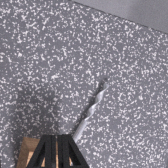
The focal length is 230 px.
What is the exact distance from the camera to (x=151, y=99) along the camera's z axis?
292mm

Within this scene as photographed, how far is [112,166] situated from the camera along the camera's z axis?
0.921 feet

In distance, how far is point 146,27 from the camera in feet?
0.920

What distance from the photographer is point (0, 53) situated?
0.723ft

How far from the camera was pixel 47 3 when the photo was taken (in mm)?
233

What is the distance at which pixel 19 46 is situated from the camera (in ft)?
0.744

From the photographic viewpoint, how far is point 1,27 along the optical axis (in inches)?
8.60

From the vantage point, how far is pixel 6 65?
0.735 feet

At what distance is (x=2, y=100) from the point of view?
226mm
